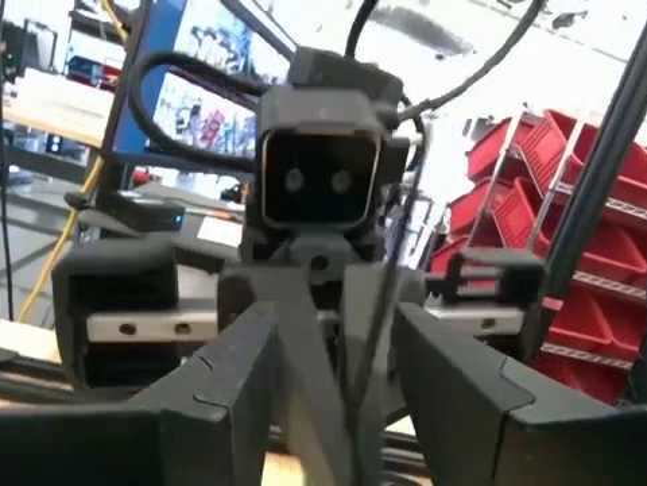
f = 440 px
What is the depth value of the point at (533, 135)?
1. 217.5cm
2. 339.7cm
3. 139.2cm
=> 1. 217.5cm
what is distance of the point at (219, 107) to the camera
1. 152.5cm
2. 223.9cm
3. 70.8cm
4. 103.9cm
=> 4. 103.9cm
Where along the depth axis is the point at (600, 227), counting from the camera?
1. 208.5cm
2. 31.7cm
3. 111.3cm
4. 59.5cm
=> 1. 208.5cm
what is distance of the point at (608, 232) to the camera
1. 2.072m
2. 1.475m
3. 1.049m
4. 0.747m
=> 1. 2.072m
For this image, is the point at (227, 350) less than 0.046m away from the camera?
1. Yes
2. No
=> 2. No
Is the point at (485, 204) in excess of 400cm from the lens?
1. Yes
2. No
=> 2. No
